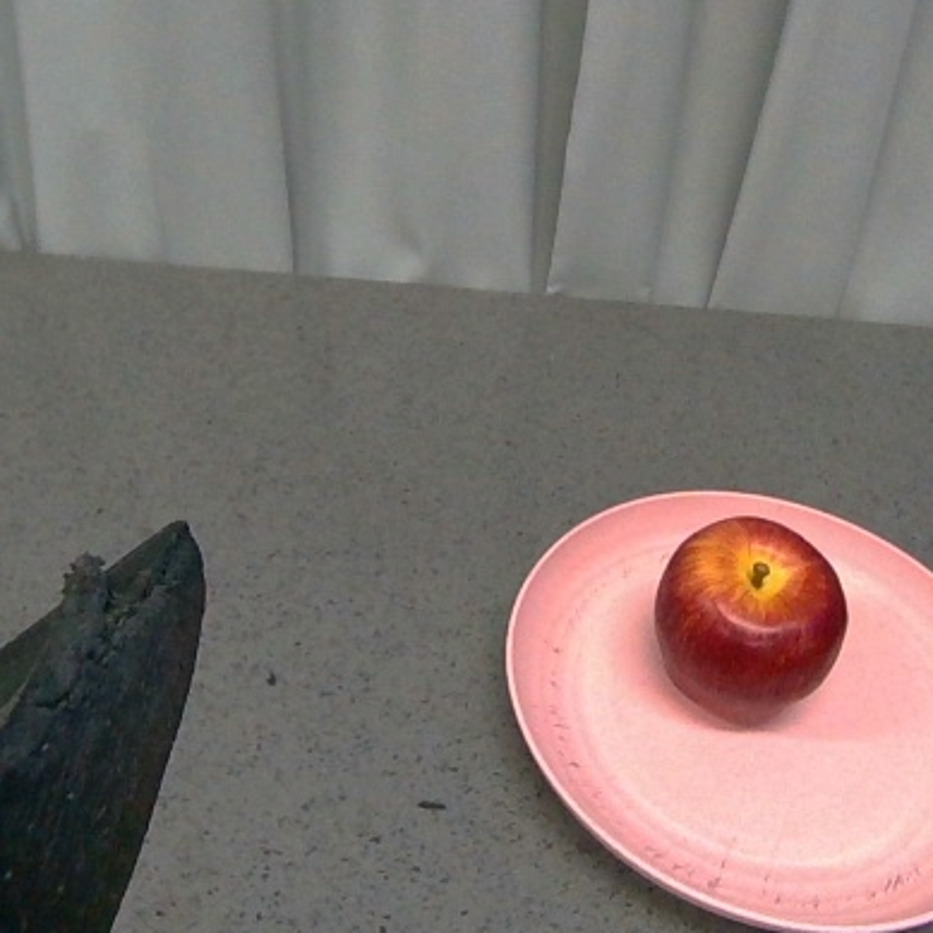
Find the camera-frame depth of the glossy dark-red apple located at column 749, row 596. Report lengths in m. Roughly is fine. 0.39 metres
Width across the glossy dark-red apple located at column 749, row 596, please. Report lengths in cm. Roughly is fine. 8 centimetres
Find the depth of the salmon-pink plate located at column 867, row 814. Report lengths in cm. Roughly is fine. 38 centimetres
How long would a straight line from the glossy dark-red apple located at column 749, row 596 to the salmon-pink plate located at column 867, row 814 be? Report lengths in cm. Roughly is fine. 10 centimetres
